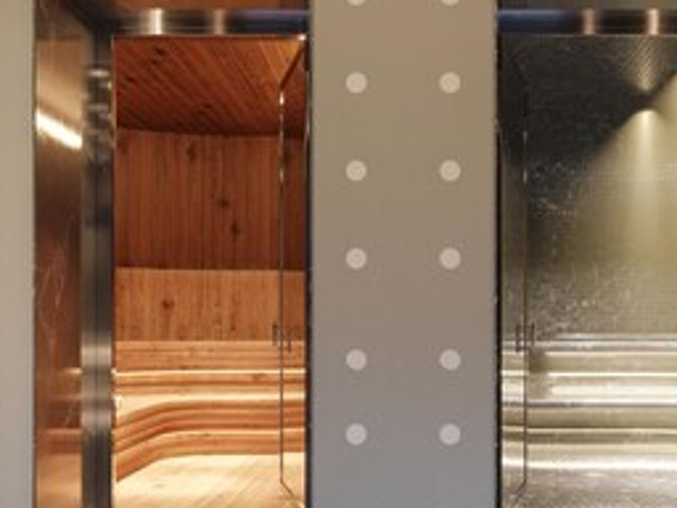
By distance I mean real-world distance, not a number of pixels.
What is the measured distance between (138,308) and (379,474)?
20.1 feet

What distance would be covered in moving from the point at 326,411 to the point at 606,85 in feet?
11.0

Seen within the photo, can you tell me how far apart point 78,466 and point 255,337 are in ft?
17.1

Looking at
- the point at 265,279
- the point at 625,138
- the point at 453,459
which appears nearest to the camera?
the point at 453,459

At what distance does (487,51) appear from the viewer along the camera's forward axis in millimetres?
5632

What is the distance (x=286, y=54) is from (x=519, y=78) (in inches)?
78.0

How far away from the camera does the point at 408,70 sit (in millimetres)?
5675

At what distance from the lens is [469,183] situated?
563cm

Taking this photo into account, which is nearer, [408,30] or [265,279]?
[408,30]

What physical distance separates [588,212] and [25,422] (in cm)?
396

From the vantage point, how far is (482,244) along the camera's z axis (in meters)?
5.63

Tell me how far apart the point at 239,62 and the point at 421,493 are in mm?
4104

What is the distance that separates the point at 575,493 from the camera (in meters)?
7.03

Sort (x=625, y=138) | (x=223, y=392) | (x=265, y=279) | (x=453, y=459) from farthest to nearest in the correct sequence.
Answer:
(x=265, y=279) → (x=223, y=392) → (x=625, y=138) → (x=453, y=459)

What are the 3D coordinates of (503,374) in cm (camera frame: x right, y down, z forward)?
(87, 63, 581)

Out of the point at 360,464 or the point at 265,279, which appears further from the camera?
the point at 265,279

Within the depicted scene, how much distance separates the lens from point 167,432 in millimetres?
9153

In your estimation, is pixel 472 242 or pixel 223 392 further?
pixel 223 392

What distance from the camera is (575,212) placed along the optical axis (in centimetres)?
759

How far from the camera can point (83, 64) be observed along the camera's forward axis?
21.2ft

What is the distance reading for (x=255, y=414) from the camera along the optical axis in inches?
372

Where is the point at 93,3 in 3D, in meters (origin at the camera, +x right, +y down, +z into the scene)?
(-1.39, -1.43, 6.36)

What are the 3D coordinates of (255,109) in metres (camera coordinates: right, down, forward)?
(-0.78, -1.37, 10.51)
